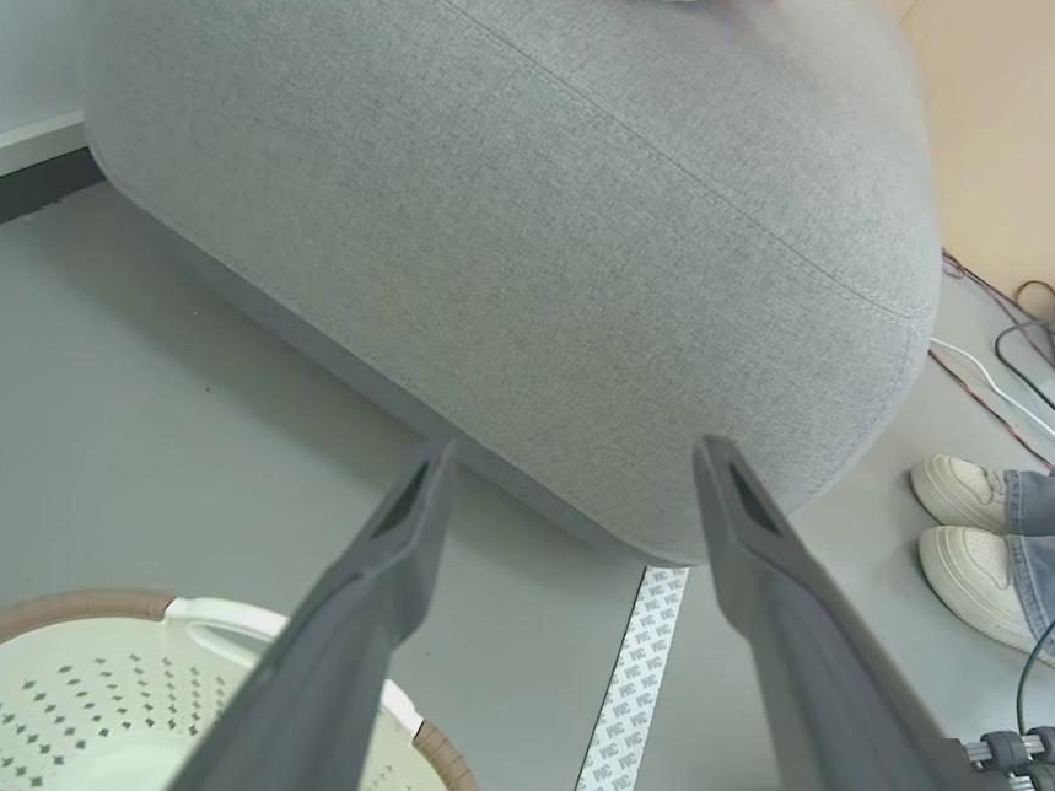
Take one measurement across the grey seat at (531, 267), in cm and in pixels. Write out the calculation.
True span: about 50.7 cm
Edge pixels: (195, 267), (938, 267)
Span in pixels = 938 - 195 = 743 px
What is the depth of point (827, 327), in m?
0.323
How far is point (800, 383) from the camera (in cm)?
33.1
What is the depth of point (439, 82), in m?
0.302
